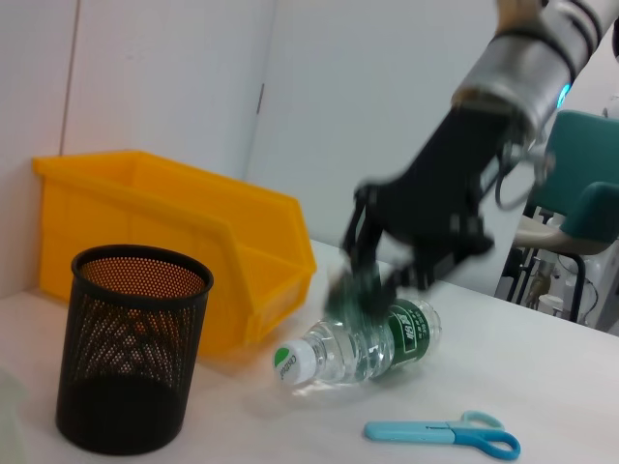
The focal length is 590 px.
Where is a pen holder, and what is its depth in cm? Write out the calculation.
Position in the image: (131, 362)
Edge pixels: (64, 343), (195, 358)
Apparent size = √((195 − 64)² + (358 − 343)²) = 132 px
Physical size ≈ 7.5 cm
Depth = focal length × physical size ÷ apparent size = 590 × 7.5 ÷ 132 = 33.5 cm
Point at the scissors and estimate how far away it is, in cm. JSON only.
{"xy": [445, 431], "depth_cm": 43.5}
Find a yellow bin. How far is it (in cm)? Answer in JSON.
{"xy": [165, 233], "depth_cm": 45.3}
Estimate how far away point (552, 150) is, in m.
1.713
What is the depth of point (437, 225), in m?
0.388
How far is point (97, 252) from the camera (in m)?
0.366
